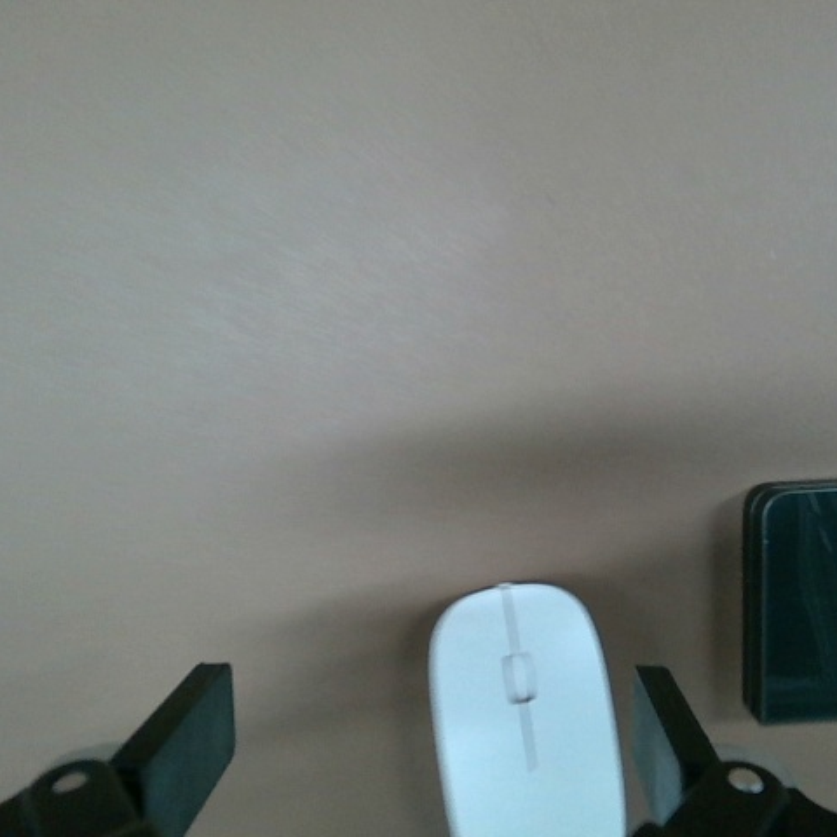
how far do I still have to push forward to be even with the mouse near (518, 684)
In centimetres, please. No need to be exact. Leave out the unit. 6
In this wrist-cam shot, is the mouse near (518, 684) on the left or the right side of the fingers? right
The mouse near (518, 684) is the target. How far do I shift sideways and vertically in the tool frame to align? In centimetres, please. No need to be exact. right 2, down 3
